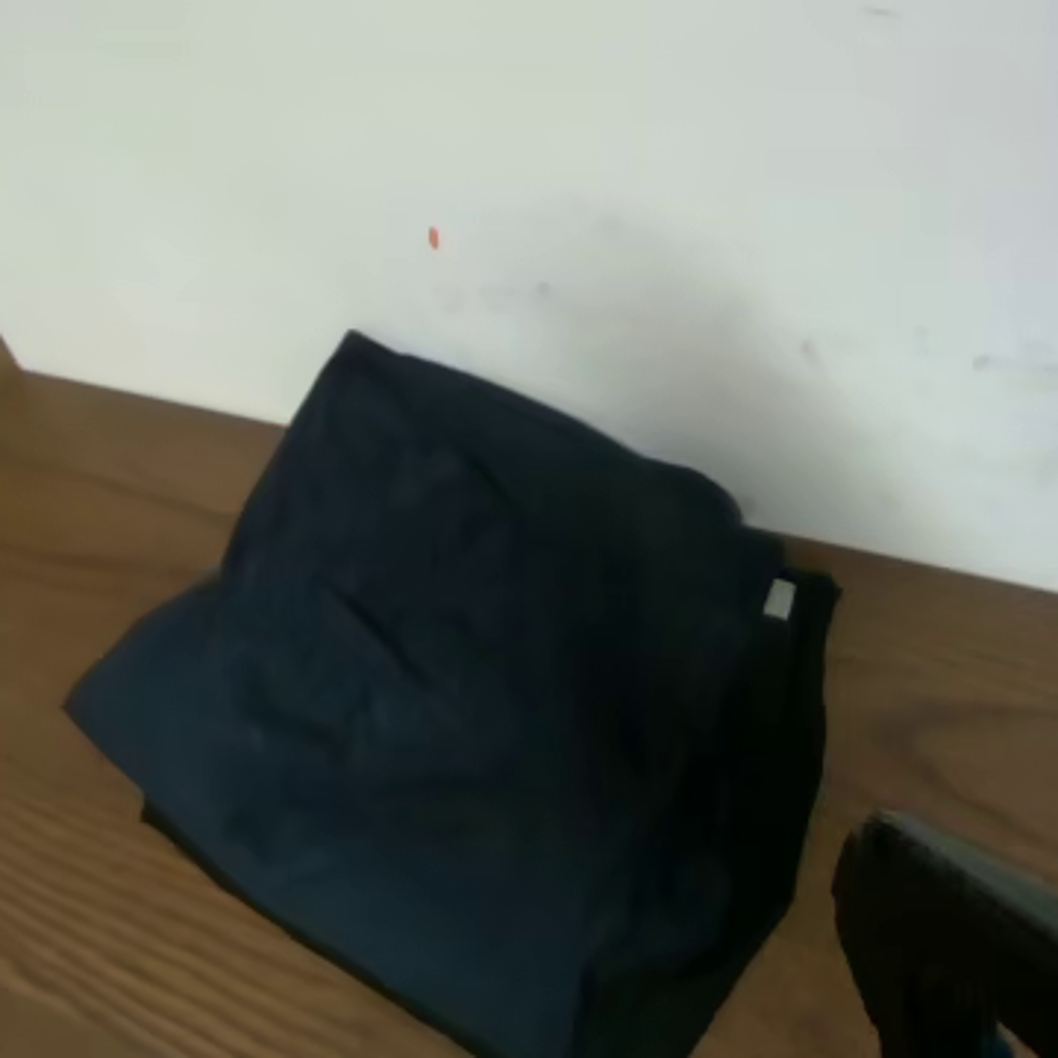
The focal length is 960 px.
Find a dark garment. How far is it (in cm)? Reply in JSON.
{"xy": [459, 721], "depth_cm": 41.7}
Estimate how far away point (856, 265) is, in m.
0.379
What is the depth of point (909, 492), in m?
0.464
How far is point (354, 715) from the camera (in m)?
0.422
